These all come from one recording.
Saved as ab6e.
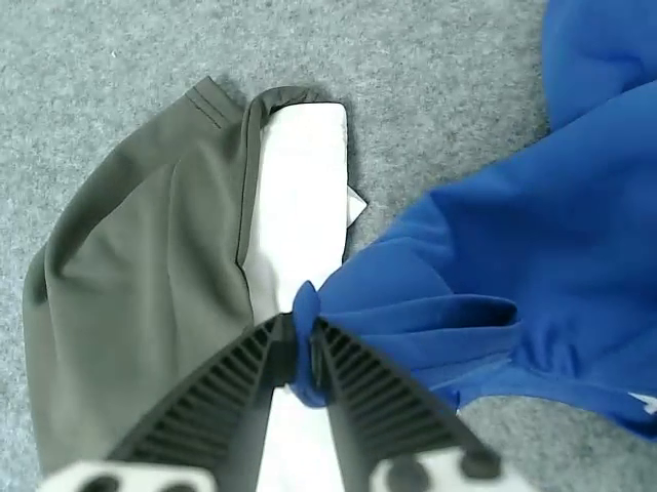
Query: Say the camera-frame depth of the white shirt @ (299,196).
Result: around 9.7 in
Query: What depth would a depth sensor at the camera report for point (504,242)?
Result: around 8.4 in
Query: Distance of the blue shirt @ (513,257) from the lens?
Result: around 8.3 in
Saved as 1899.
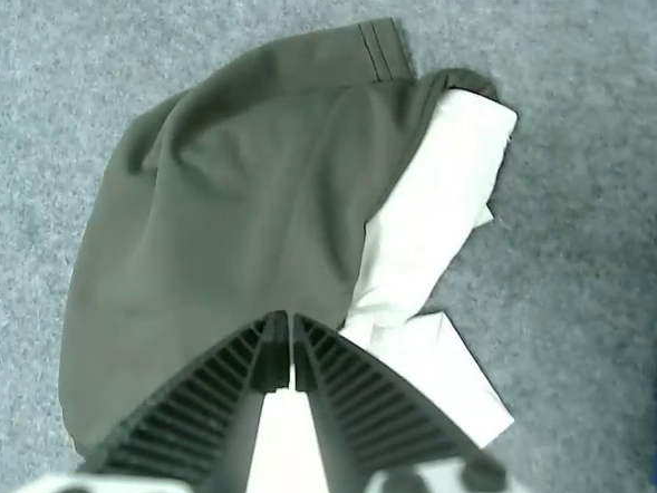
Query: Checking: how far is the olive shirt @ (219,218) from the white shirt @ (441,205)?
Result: around 4.6 in
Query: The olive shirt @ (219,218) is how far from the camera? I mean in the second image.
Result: around 10.0 in
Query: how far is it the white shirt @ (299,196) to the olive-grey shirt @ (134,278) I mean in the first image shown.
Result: around 3.8 in
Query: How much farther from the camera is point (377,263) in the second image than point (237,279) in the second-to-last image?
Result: 1.6 in
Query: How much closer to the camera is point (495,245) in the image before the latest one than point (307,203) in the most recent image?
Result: 1.6 in
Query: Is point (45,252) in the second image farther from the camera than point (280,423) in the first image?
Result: yes
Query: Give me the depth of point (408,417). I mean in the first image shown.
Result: around 3.5 in
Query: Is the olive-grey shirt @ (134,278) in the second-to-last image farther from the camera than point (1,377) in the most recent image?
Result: no
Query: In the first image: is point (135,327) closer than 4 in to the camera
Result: no
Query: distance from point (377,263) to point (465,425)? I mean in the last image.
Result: around 3.9 in
